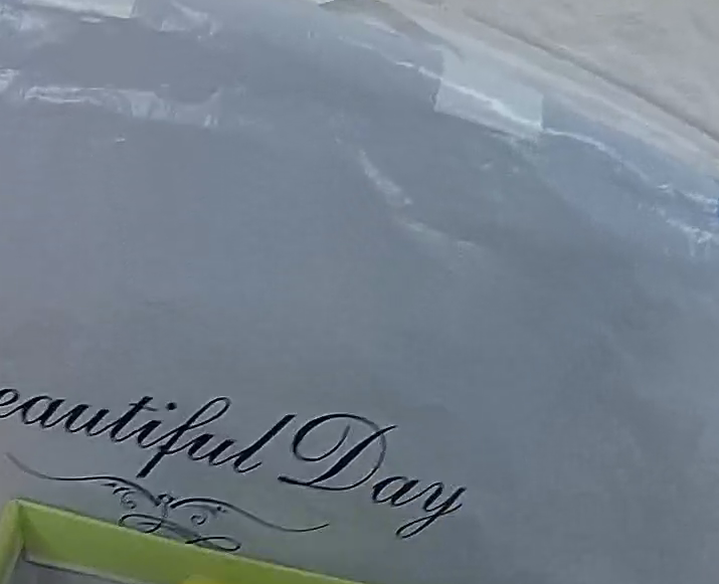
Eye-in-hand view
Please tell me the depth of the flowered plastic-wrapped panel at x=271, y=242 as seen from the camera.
19.3 cm

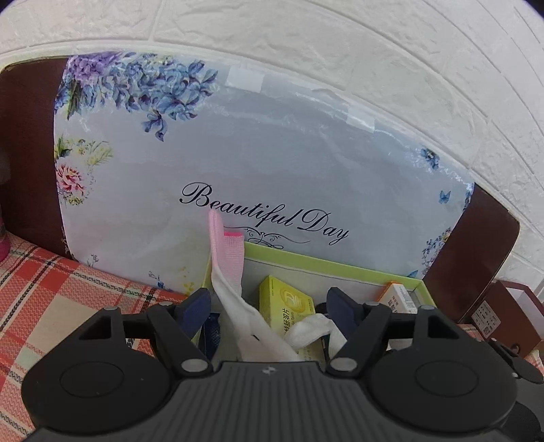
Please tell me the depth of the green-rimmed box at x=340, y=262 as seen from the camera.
28.2 cm

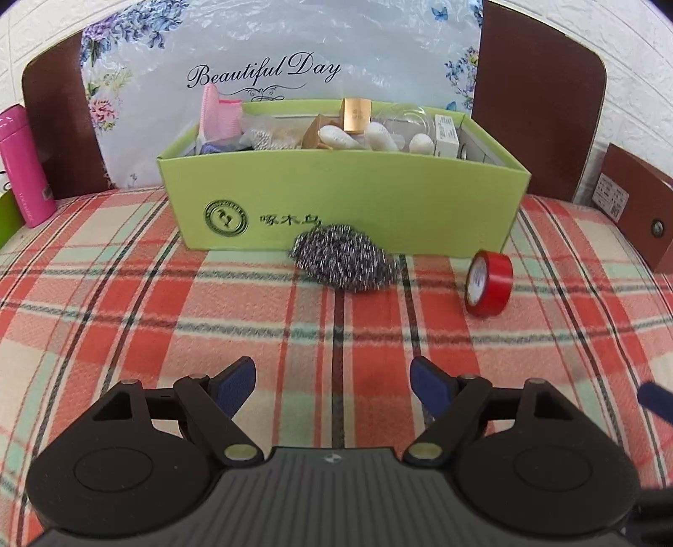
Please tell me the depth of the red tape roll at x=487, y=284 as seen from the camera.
18.7 cm

